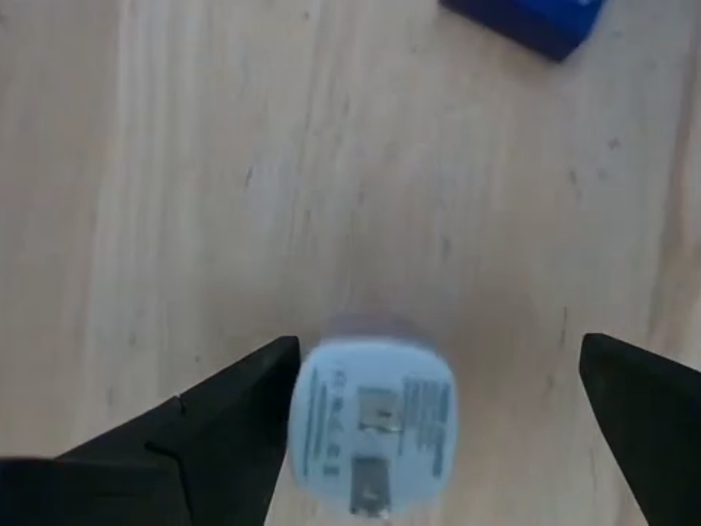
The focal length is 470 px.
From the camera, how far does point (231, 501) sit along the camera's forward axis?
0.074m

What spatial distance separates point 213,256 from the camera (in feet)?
0.393

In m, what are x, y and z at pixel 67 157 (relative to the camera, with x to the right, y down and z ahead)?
(-0.068, -0.026, 0.120)

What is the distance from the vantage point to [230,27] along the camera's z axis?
11.7cm

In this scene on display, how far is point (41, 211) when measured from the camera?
4.77 inches

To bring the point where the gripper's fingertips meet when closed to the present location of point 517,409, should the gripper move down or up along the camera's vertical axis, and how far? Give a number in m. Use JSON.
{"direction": "down", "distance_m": 0.018}

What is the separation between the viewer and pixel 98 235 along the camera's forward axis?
120 mm

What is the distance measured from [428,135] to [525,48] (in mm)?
33

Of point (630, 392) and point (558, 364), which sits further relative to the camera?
point (558, 364)

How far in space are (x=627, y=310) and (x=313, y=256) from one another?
0.083m

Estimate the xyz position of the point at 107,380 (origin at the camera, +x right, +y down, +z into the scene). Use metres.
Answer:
(-0.060, 0.029, 0.122)

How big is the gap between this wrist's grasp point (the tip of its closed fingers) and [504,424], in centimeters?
3.1

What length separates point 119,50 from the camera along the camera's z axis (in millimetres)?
119

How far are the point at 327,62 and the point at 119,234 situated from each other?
0.216 feet

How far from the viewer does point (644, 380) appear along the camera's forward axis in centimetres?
7.8

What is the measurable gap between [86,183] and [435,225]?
86 millimetres

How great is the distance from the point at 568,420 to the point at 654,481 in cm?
4.3

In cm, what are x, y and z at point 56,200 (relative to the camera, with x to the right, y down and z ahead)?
(-7.1, -1.5, 12.1)

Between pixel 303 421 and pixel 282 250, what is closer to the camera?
pixel 303 421

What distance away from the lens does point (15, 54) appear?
12.0 centimetres

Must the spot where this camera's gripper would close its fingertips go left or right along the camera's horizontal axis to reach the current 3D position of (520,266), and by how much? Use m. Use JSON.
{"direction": "right", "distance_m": 0.023}

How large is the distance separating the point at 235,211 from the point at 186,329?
0.104 feet

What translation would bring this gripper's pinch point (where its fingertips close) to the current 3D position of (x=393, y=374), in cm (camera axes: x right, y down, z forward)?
(-1.3, -0.1, -2.6)

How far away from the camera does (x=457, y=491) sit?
0.120m
